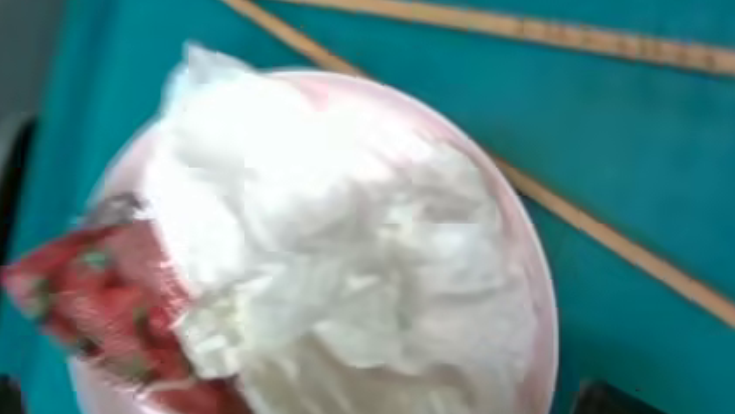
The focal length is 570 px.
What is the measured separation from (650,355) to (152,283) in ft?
0.585

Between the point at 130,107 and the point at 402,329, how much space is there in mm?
150

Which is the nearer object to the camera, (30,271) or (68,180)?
(30,271)

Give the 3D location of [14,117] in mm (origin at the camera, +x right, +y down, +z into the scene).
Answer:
(-148, -38, 221)

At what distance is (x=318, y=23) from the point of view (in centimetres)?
22.5

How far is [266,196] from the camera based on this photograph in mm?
219

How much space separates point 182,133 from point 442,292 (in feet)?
0.372

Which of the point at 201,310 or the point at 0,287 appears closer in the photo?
the point at 201,310

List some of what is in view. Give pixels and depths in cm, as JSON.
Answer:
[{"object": "napkin", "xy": [336, 257], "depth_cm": 20.2}, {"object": "wrapper", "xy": [117, 317], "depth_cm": 20.4}, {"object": "chopsticks", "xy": [475, 18], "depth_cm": 21.0}]

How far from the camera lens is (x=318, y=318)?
0.644 feet

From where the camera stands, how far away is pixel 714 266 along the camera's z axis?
0.200m

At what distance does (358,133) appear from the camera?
8.16 inches

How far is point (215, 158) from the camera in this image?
0.215 metres

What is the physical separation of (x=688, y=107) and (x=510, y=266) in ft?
0.262

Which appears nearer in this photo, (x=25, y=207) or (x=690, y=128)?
(x=690, y=128)

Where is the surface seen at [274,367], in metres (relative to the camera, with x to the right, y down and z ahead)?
(-0.032, 0.055, 0.194)

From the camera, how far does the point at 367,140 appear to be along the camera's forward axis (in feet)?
0.680

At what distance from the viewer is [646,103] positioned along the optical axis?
204mm
